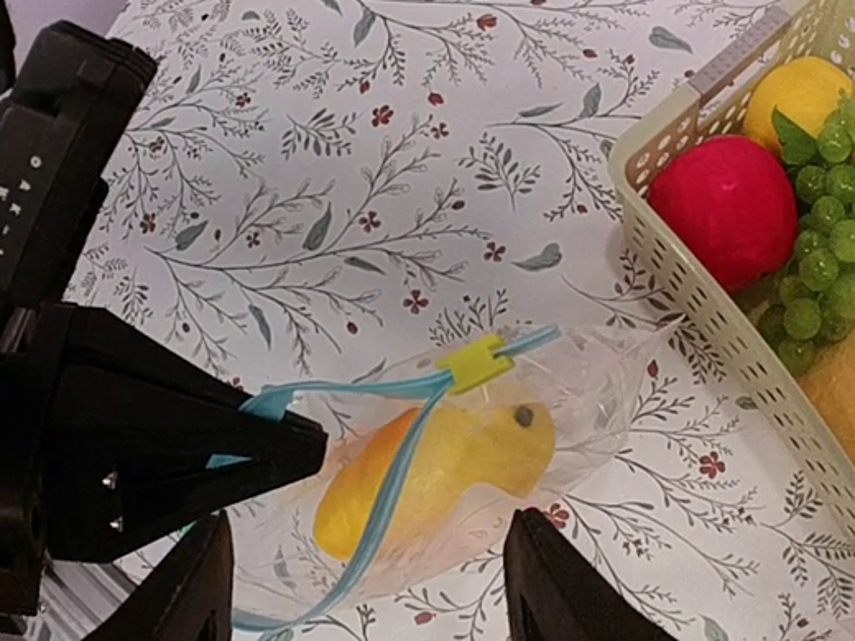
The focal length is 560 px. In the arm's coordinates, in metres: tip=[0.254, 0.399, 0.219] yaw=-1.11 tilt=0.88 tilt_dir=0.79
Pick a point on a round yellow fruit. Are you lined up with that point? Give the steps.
Round yellow fruit: at (806, 89)
Where the gripper would land if lowered vertically: (514, 482)
Error right in the image ~ 0.188 m
Error up in the image ~ 0.166 m
Image right, in the arm's axes = (cos(yaw), sin(yaw)) = (cos(-1.11), sin(-1.11)) = (0.445, -0.896)
Image up, in the arm's axes = (-sin(yaw), cos(yaw)) = (0.896, 0.445)
Move = error right * image right + error up * image up = 0.188 * (0.445, -0.896) + 0.166 * (0.896, 0.445) = (0.232, -0.095) m
Target = tip + move = (0.254, 0.399) + (0.232, -0.095) = (0.486, 0.304) m
Distance to move = sqrt(0.232**2 + (-0.095)**2) = 0.251 m
Lined up (within 0.02 m)? 0.251 >= 0.02, so no
